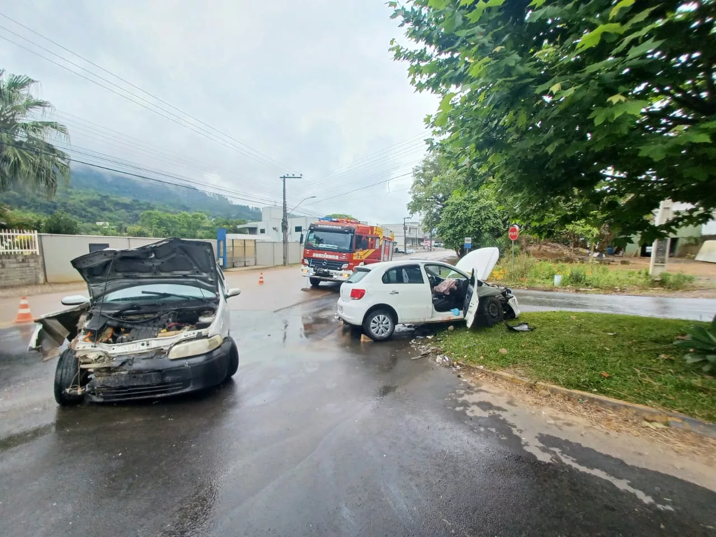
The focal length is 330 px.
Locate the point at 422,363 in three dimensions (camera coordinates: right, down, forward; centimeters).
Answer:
(106, 157, 547)

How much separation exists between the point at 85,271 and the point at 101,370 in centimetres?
162

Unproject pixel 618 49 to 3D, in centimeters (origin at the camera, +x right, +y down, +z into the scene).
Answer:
(200, -168, 253)

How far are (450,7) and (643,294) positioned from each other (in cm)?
1401

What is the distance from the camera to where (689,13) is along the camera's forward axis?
310 cm

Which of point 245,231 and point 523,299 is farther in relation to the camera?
point 245,231

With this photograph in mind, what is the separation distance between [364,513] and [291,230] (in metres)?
68.9

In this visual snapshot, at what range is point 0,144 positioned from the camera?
1255 centimetres

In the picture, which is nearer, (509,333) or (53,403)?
(53,403)

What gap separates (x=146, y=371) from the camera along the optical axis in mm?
3701

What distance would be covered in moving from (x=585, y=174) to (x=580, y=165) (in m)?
0.29

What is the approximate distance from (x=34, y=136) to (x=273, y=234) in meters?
54.4

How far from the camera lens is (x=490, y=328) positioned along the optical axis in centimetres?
678

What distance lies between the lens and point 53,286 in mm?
13594

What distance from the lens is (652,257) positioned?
566 inches

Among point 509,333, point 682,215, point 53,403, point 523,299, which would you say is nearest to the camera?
point 53,403

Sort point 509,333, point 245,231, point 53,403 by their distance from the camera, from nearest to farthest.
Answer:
point 53,403
point 509,333
point 245,231

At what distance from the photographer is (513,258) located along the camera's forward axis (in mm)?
17141

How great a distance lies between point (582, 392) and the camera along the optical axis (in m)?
4.03

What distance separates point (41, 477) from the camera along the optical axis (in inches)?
105

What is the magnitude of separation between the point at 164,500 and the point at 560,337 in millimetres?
6211

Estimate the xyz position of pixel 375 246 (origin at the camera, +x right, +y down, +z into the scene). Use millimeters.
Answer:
(795, -1030, 15352)

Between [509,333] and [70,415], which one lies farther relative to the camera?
[509,333]
